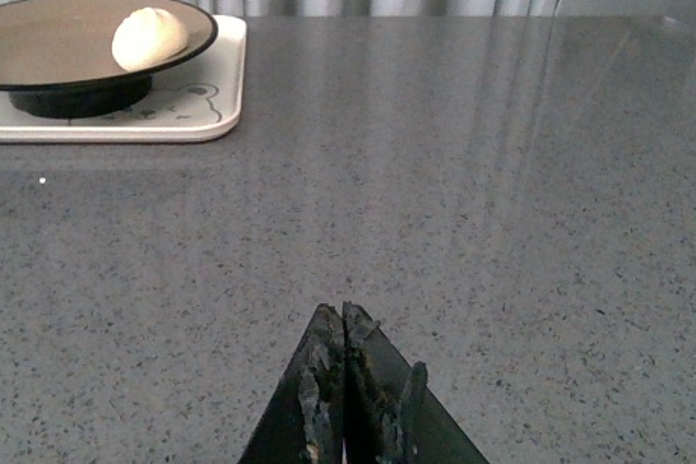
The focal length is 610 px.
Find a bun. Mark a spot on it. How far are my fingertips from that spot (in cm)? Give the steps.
Where the fingertips would meet: at (324, 320), depth ≈ 10.0 cm
Bun: at (150, 40), depth ≈ 45.1 cm
Ahead = object depth - fingertip depth = 45.1 - 10.0 = 35.1 cm
Right of the fingertips ≈ -10.2 cm
Down from the fingertips ≈ -13.1 cm
Distance = √(ahead² + right² + down²) = √(35.1² + (-10.2)² + (-13.1)²) = 38.8 cm
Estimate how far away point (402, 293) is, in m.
0.29
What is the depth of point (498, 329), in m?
0.27
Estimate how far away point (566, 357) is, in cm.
25.9
